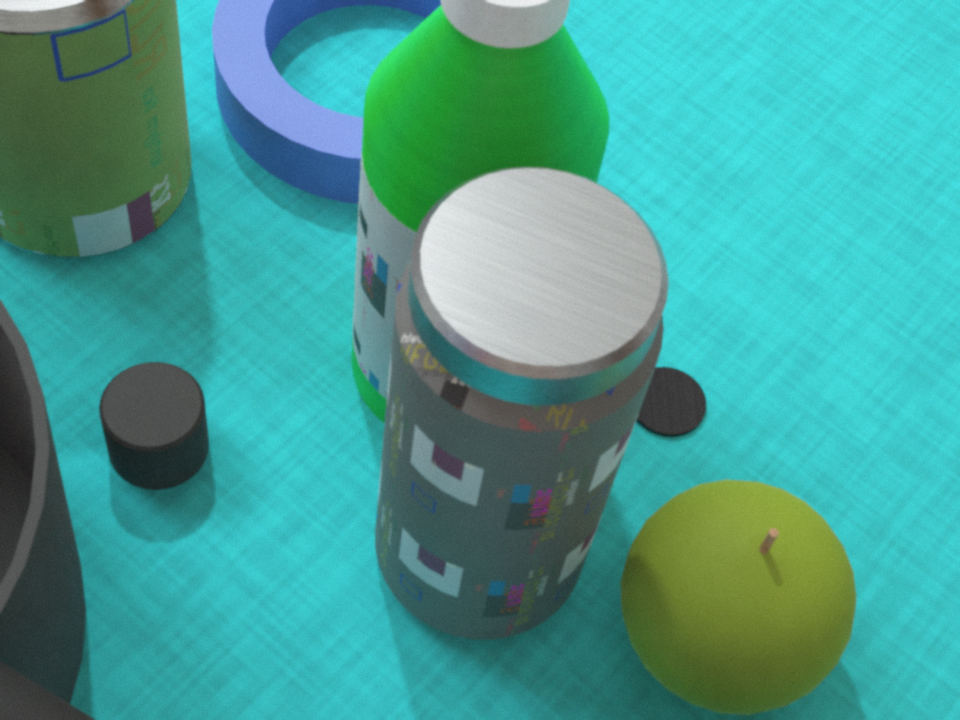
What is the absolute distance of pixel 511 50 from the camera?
1.170 feet

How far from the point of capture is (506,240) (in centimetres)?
34.0

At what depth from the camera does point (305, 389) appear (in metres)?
0.484

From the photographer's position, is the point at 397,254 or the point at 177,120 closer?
the point at 397,254

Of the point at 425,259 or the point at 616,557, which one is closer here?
the point at 425,259

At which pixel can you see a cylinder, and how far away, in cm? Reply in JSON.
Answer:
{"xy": [155, 425], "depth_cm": 44.3}

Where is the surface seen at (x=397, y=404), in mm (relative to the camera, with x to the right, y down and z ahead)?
(-20, 11, 367)

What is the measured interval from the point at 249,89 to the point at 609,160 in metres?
0.128

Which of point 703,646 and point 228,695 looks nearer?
point 703,646

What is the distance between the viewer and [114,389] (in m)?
0.448

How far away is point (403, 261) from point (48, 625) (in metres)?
0.128

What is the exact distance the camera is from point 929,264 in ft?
1.753

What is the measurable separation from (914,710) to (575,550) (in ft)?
0.388

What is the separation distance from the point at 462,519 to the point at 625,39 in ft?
0.856

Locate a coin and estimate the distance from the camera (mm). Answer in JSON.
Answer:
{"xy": [672, 403], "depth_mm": 492}

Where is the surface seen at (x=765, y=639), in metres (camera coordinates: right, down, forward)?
(0.073, 0.072, 0.397)

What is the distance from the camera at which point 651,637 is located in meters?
0.411

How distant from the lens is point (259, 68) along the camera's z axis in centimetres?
52.1

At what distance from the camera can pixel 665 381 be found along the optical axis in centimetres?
49.6
